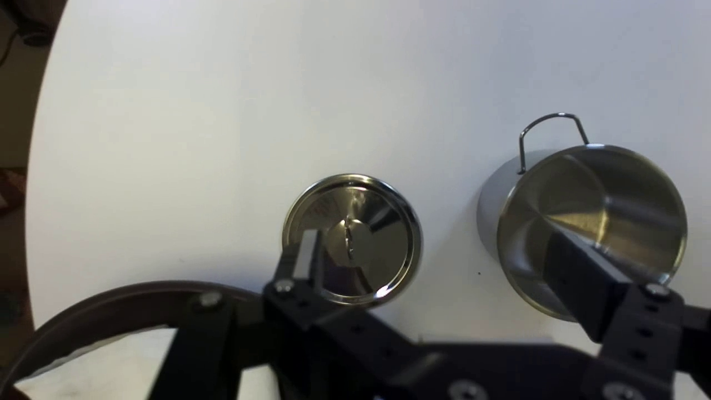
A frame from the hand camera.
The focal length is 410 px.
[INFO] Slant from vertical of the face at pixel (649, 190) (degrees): 19°
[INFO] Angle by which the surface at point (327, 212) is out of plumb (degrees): 90°
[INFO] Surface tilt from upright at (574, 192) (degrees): 74°
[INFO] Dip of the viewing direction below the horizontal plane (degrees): 80°
